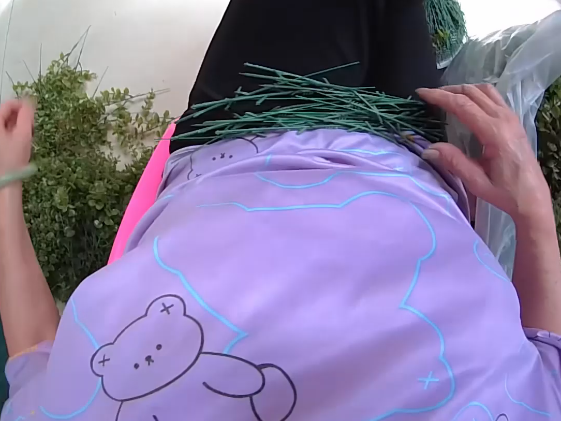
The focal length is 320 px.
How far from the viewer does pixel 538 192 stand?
0.21m

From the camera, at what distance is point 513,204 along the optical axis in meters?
0.21

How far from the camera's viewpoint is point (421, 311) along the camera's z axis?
0.15 meters

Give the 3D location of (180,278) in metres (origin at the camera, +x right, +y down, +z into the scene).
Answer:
(-0.051, 0.035, 0.154)

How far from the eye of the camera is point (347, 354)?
0.459ft

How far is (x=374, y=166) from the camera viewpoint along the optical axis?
24.3 cm

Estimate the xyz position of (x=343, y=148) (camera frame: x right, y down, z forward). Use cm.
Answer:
(5.1, -5.0, 25.1)

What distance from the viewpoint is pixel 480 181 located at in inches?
9.02

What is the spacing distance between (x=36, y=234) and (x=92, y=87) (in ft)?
1.30

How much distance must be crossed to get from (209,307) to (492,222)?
1.477 feet

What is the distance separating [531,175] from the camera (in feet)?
0.67

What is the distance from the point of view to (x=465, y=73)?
1.524 ft

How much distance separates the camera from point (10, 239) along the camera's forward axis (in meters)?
0.23

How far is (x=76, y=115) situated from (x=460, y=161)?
0.75 metres

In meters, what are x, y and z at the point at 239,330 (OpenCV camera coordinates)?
(-0.019, 0.056, 0.141)

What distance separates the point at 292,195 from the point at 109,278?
12.4cm
